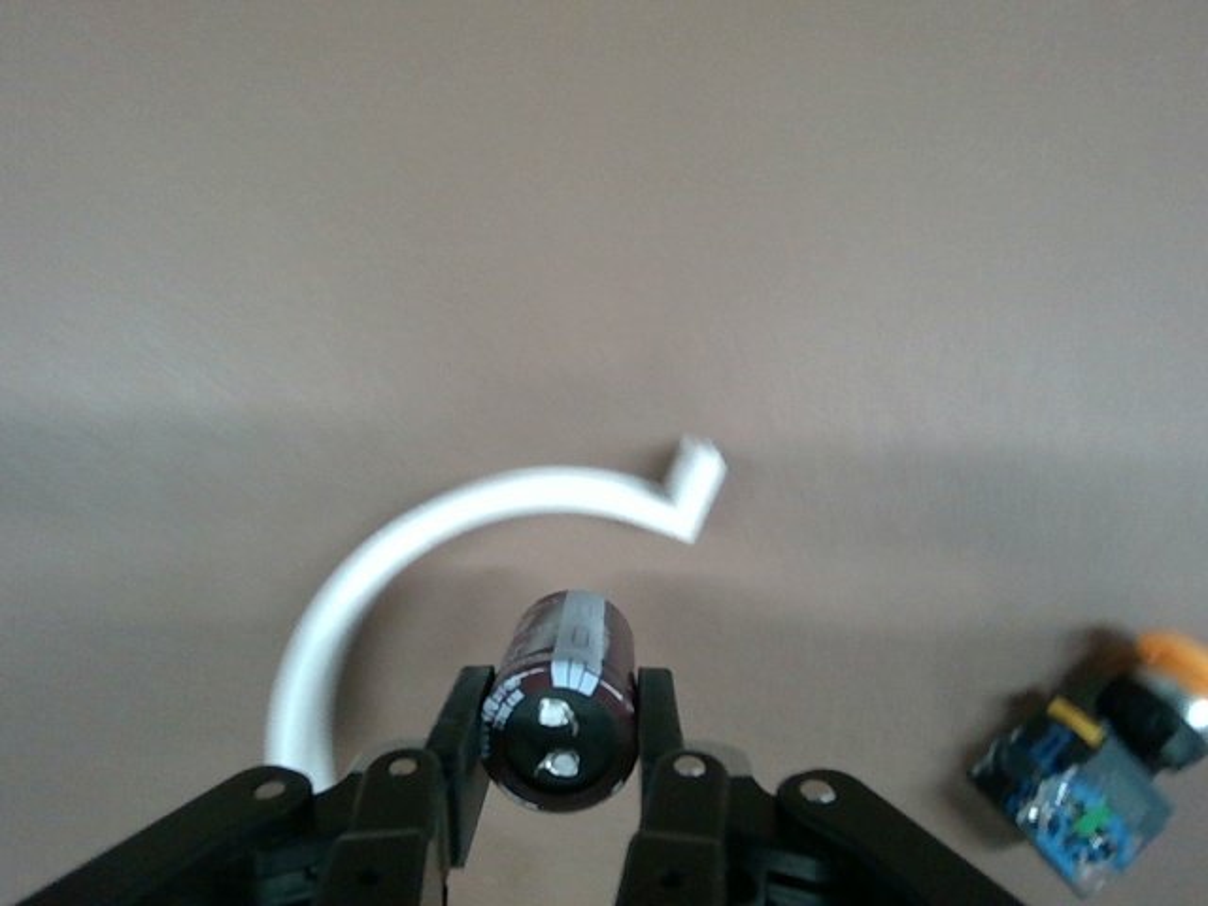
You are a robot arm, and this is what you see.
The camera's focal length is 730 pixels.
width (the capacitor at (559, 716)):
0.03m
